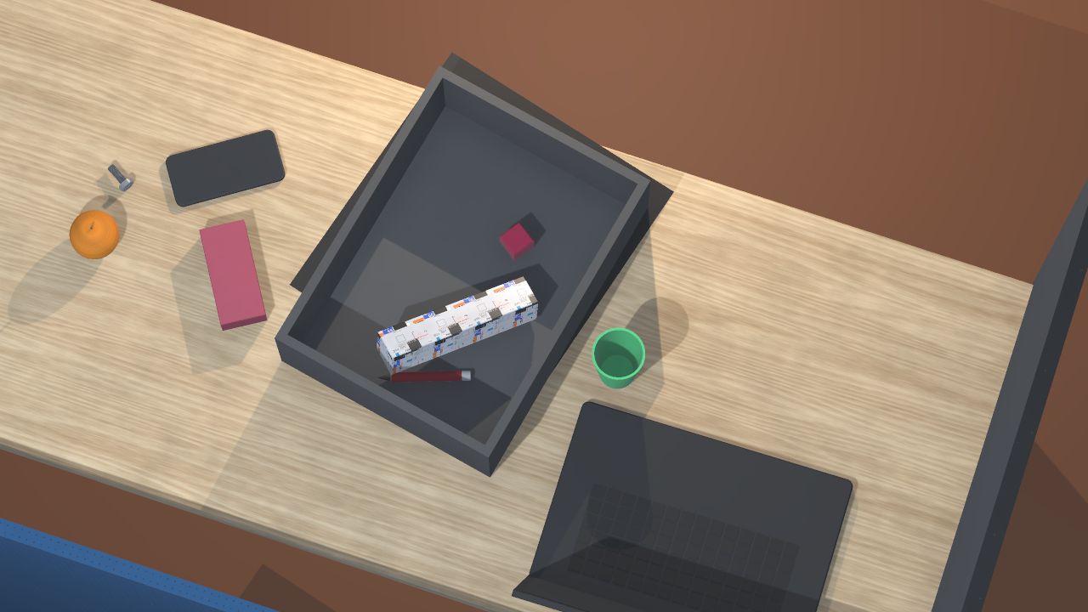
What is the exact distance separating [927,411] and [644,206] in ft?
1.430

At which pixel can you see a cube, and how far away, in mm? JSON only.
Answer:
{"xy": [517, 241], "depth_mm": 4427}

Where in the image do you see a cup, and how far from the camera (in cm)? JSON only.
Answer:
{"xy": [618, 357], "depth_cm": 442.1}

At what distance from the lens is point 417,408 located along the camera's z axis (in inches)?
168.74

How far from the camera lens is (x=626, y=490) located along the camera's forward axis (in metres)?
4.371

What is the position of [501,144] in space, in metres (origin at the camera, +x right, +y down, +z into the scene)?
(-0.054, -0.204, 4.490)

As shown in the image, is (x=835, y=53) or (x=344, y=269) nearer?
(x=344, y=269)

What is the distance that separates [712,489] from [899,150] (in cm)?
93.2

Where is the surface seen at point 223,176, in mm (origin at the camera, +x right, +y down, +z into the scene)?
(-404, -164, 4475)

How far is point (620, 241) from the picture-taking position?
4395 millimetres

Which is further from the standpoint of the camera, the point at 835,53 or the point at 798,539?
the point at 835,53

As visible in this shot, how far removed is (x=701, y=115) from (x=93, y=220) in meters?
1.089

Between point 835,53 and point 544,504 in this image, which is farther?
point 835,53

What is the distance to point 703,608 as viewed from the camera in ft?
14.218

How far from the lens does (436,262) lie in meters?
4.452

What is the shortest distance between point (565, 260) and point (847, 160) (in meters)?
0.803

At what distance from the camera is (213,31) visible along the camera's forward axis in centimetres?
453.1

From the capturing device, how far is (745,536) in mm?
4356

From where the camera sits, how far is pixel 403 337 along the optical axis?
434.8 cm
